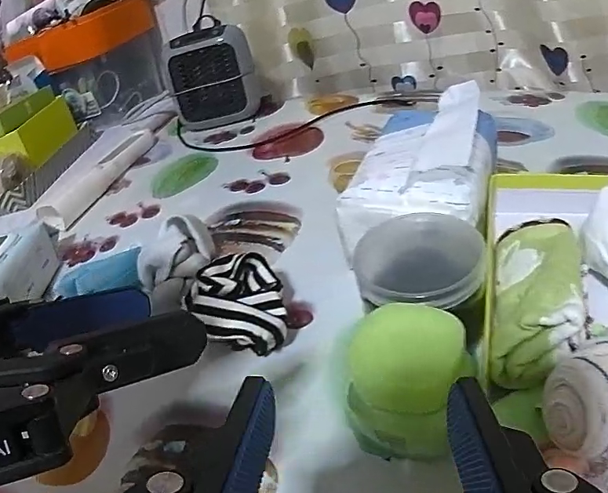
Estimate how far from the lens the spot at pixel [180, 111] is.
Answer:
24.8 inches
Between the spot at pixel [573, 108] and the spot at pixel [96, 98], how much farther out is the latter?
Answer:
13.4 inches
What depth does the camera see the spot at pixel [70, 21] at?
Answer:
27.0 inches
